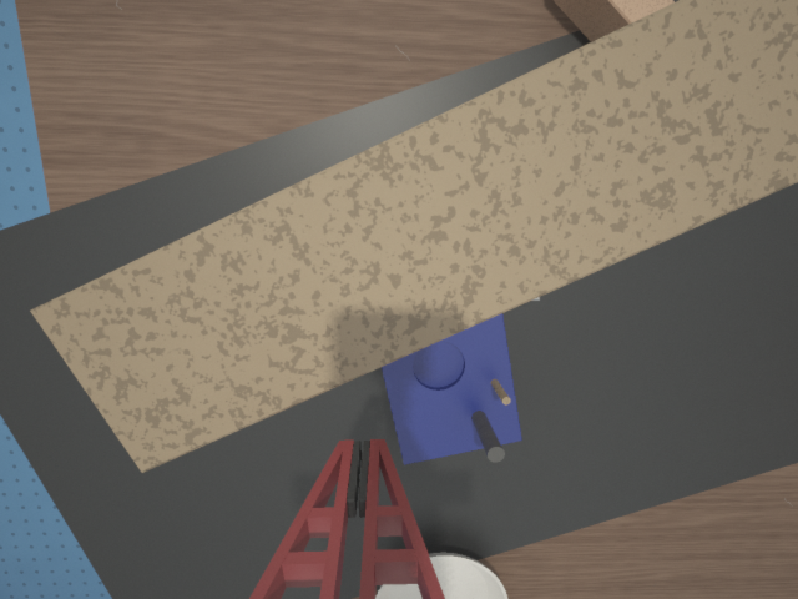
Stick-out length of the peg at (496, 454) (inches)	1.5
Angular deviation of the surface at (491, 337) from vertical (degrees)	90
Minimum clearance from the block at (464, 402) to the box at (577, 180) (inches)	0.8
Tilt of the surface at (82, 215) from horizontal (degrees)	0
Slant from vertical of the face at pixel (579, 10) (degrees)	0
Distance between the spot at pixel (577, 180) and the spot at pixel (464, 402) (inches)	6.7
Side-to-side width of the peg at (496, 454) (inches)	0.4
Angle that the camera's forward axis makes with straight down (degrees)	13
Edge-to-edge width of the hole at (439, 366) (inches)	1.2
